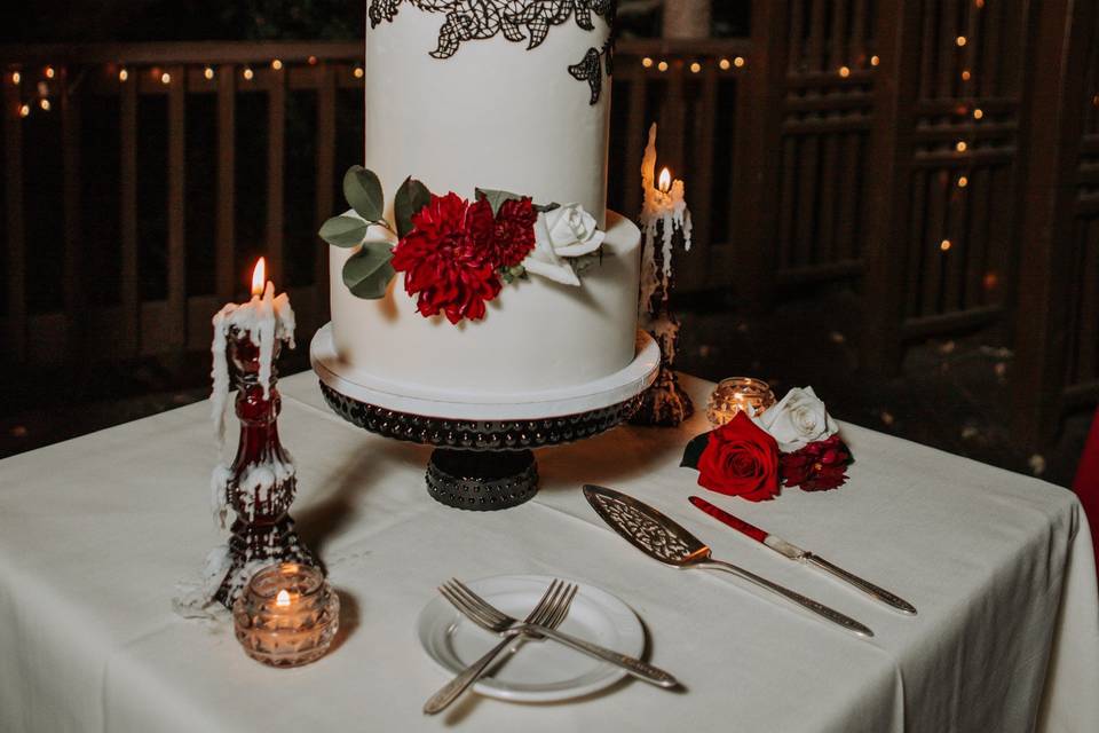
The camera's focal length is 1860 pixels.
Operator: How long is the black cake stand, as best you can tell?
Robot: 0.8 feet
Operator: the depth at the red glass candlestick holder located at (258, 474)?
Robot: 4.6 feet
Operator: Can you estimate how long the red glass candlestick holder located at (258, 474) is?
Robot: 0.7 feet
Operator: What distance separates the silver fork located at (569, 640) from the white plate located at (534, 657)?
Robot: 0.1 feet
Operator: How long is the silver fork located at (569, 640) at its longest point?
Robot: 0.6 feet
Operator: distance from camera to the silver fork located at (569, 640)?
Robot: 4.4 feet
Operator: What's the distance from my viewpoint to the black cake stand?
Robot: 4.9 feet
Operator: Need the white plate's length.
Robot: 0.5 feet
